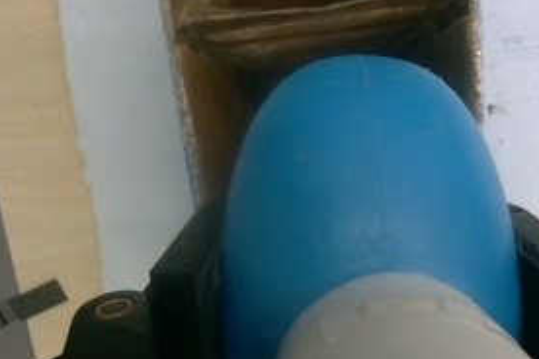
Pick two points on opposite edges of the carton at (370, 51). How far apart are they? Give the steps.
Real size ~ 10.4 cm
Opposite edges: (176, 84), (477, 34)
Size in pixels = sqrt((477 - 176)**2 + (84 - 34)**2) = 305 px
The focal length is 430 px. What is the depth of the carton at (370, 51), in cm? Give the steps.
Depth = focal length * real size / size in pixels = 430 * 10.4 / 305 = 14.7 cm
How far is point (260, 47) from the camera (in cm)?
20.1
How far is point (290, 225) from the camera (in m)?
0.076
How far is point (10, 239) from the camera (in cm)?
34.9
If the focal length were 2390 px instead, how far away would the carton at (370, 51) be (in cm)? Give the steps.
Depth = focal length * real size / size in pixels = 2390 * 10.4 / 305 = 81.5 cm
